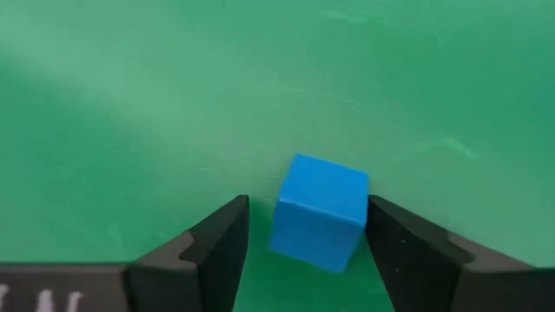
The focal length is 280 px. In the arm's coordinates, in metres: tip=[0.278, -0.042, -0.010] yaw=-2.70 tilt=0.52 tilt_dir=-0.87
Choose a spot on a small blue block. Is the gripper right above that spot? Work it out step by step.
Small blue block: at (323, 203)
Spot straight below the gripper: (304, 205)
Error right in the picture: about 0.007 m
Error up in the picture: about 0.001 m
Picture right, in the arm's axes = (cos(yaw), sin(yaw)) = (cos(-2.70), sin(-2.70)) = (-0.904, -0.427)
Picture up, in the arm's axes = (-sin(yaw), cos(yaw)) = (0.427, -0.904)
Move = error right * picture right + error up * picture up = 0.007 * (-0.904, -0.427) + 0.001 * (0.427, -0.904) = (-0.006, -0.004) m
Goal = tip + move = (0.278, -0.042) + (-0.006, -0.004) = (0.272, -0.046) m
Length of the move = sqrt((-0.006)^2 + (-0.004)^2) = 0.007 m
Lined up (within 0.02 m)? 0.007 < 0.02, so yes
